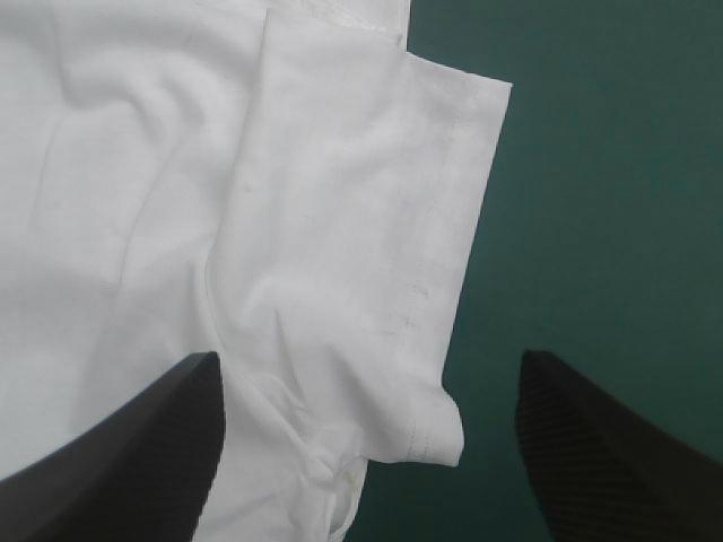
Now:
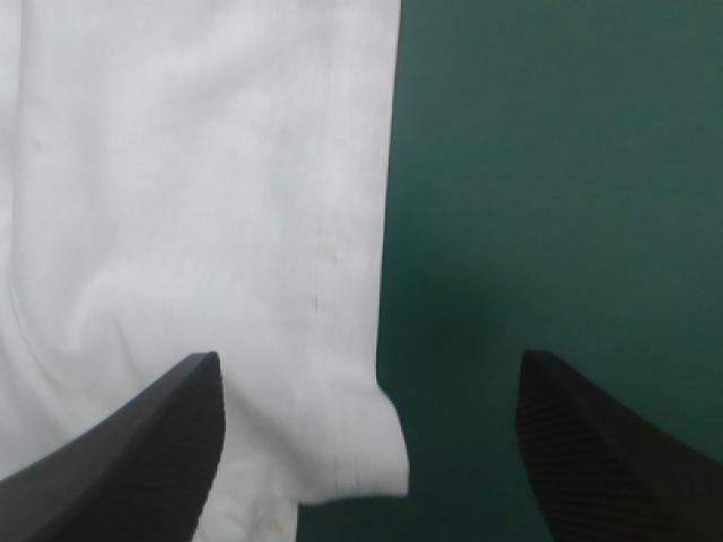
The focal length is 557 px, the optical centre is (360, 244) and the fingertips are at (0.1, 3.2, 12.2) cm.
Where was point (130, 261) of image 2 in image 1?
[286, 272]
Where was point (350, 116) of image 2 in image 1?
[452, 199]
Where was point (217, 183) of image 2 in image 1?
[353, 229]
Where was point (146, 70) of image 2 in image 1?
[321, 150]
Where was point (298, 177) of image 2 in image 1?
[409, 234]
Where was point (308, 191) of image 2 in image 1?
[414, 244]
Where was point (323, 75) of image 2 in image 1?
[438, 169]
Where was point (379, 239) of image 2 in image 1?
[459, 285]
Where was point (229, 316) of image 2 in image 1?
[347, 322]
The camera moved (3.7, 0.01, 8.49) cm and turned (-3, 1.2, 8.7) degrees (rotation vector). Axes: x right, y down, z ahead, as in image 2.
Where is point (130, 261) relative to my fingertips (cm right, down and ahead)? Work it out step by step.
In image 1: (286, 272)
Lens distortion: small
Corrected for the turn = (286, 272) rotated by (3, -1.2, -8.7) degrees = (277, 255)
Parallax in x = 277 - 130 = 147 px
Pixels from centre = 277 - 360 = -83 px
Depth = (focal length * move right - pixels from centre * move ahead) / parallax = (557 * 3.7 - (-83) * 8.49) / 147 = (2060.9 - (-704.67)) / 147 = 2765.57 / 147 = 18.8 cm
Right of the camera = (x - centre x) * depth / focal length = (130 - 360) * 18.8 / 557 = -7.8 cm
Down from the camera = (y - centre y) * depth / focal length = (261 - 244) * 18.8 / 557 = 0.6 cm
Offset = (right, down, depth) - fingertips = (-7.8, 0.6, 18.8) - (0.1, 3.2, 12.2) = (-7.9, -2.6, 6.6) cm
Between the fingers? no
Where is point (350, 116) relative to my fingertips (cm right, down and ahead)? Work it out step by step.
In image 1: (452, 199)
Lens distortion: small
Corrected for the turn = (452, 199) rotated by (3, -1.2, -8.7) degrees = (431, 157)
Parallax in x = 431 - 350 = 81 px
Pixels from centre = 431 - 360 = 71 px
Depth = (focal length * move right - pixels from centre * move ahead) / parallax = (557 * 3.7 - 71 * 8.49) / 81 = (2060.9 - 602.79) / 81 = 1458.11 / 81 = 18.0 cm
Right of the camera = (x - centre x) * depth / focal length = (350 - 360) * 18.0 / 557 = -0.3 cm
Down from the camera = (y - centre y) * depth / focal length = (116 - 244) * 18.0 / 557 = -4.1 cm
Offset = (right, down, depth) - fingertips = (-0.3, -4.1, 18.0) - (0.1, 3.2, 12.2) = (-0.4, -7.3, 5.8) cm
Between the fingers? no
